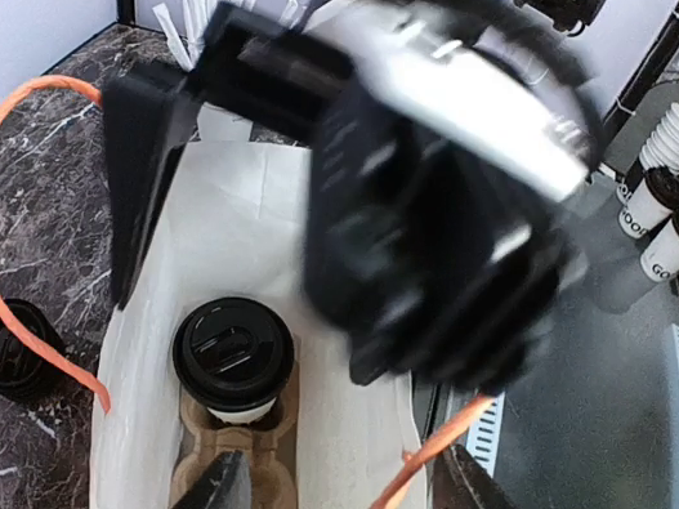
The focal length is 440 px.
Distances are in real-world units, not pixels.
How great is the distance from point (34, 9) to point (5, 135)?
239mm

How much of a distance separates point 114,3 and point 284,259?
837mm

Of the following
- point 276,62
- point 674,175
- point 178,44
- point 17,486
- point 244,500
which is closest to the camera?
point 244,500

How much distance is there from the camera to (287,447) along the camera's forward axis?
352 millimetres

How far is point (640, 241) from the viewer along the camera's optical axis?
0.682 metres

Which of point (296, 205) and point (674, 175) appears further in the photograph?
point (674, 175)

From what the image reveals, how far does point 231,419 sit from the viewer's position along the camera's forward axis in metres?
0.330

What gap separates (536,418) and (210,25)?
1.669ft

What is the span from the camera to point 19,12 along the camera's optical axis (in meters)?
0.520

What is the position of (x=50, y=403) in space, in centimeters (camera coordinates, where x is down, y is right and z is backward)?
(15.1, -28.4, -35.6)

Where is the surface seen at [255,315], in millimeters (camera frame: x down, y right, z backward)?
(44, -61, -318)

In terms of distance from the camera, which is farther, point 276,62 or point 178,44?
point 178,44

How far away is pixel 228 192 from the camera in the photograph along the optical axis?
0.805 feet

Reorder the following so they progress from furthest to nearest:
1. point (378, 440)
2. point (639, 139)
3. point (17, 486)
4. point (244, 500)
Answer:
point (639, 139) → point (17, 486) → point (378, 440) → point (244, 500)

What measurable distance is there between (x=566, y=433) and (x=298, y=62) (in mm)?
515

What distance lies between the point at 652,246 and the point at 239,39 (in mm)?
773

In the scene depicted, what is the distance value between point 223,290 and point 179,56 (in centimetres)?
28.0

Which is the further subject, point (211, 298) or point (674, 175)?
point (674, 175)

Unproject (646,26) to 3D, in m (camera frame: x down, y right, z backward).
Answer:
(-0.376, 0.521, -0.550)

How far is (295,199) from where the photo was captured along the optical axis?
0.251m

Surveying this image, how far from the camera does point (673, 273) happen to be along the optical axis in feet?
2.148

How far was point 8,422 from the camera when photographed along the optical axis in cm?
33.1

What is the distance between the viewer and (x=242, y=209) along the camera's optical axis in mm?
253
